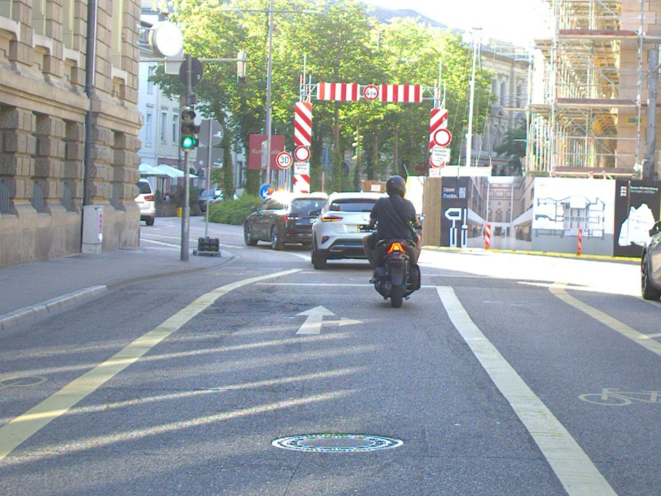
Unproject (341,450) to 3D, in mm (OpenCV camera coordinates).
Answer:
(65, 1192, 11064)

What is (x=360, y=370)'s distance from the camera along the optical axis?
1593 cm

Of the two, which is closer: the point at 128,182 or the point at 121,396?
the point at 121,396

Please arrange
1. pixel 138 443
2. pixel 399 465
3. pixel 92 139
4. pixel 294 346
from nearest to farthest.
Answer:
pixel 399 465 < pixel 138 443 < pixel 294 346 < pixel 92 139

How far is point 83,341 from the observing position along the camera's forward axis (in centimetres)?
1864

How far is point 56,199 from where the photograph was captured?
114ft

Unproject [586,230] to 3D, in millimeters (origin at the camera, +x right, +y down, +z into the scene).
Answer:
(6644, -452, 48334)

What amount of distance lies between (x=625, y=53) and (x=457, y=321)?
39.8 meters

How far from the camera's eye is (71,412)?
1293 centimetres

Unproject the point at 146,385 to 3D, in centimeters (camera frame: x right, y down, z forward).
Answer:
(-145, 108, 1479)

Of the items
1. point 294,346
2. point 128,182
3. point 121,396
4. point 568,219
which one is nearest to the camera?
point 121,396

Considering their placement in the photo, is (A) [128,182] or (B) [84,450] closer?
(B) [84,450]

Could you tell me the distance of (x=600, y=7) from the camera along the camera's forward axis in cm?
6570

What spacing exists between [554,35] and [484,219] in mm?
11969

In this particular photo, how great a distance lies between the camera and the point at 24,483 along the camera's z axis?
9.83 m

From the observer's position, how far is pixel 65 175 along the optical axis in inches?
1389

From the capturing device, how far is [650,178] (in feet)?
179

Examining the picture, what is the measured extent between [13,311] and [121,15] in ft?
64.1

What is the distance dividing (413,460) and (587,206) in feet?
126

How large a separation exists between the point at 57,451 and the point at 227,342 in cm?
779

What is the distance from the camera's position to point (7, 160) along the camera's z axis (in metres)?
29.7

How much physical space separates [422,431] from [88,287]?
15844mm

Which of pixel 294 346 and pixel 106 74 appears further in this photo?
pixel 106 74
